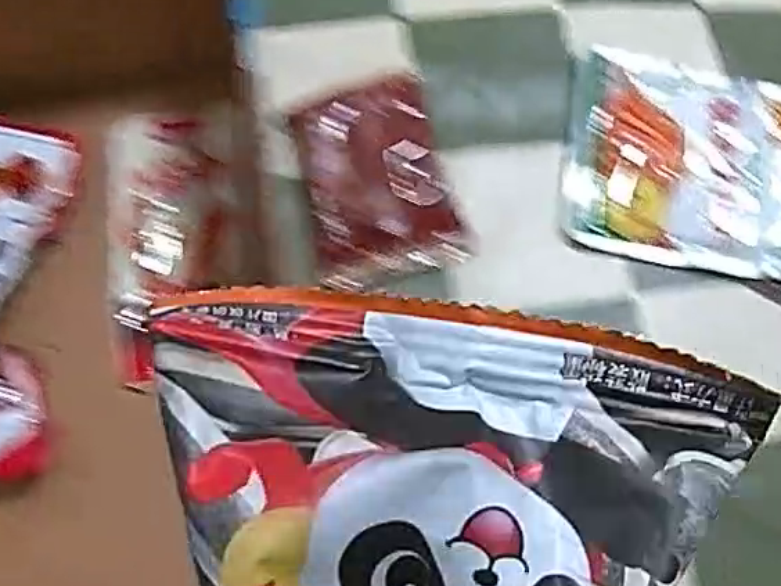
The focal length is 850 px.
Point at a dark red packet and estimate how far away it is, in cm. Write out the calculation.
Location: (380, 205)
Edges: (308, 205), (440, 162)
Apparent size = sqrt((440 - 308)^2 + (205 - 162)^2) = 139 px
True size ≈ 5.8 cm
Distance = focal length * true size / apparent size = 850 * 5.8 / 139 = 35.5 cm
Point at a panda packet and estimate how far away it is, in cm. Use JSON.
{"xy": [442, 511], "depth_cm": 8.6}
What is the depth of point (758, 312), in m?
0.369
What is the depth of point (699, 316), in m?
0.364
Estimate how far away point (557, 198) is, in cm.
36.3
